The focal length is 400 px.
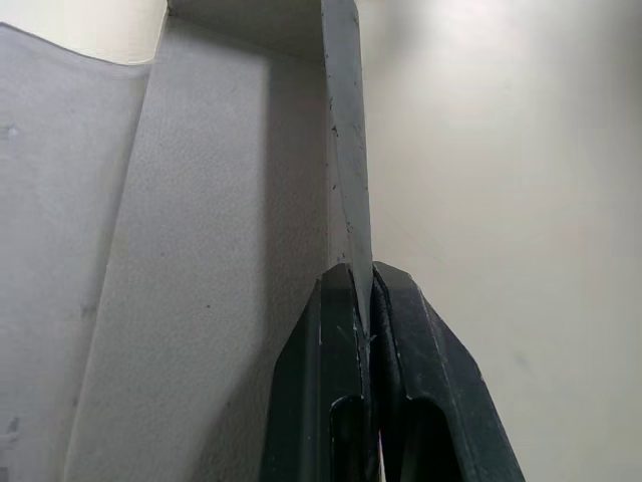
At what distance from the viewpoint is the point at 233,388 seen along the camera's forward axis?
0.085 meters

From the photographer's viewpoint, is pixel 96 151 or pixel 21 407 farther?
pixel 96 151

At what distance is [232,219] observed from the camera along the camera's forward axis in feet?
0.355

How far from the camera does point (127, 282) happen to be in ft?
0.313

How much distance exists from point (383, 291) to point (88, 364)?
0.066 meters

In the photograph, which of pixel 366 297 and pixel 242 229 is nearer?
pixel 366 297

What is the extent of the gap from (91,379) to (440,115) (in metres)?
0.140

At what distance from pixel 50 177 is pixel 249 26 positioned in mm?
79

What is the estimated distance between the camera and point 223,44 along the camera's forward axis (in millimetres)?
136

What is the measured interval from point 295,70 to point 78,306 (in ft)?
0.323

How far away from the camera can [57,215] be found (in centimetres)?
10.2

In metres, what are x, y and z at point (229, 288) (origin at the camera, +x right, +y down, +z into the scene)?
(-0.023, 0.012, 0.098)

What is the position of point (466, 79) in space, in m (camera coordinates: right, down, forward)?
(0.060, -0.067, 0.162)

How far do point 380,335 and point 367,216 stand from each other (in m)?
0.026

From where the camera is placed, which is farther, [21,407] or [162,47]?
[162,47]

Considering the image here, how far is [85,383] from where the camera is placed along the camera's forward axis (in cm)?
8.4

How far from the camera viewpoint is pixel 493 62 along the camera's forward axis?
0.167 meters

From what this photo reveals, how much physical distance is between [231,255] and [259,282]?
11mm

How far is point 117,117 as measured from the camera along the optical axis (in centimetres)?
12.0

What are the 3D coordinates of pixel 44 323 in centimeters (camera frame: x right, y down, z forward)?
(-6.3, 1.9, 8.9)

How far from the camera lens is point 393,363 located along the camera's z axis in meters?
0.062
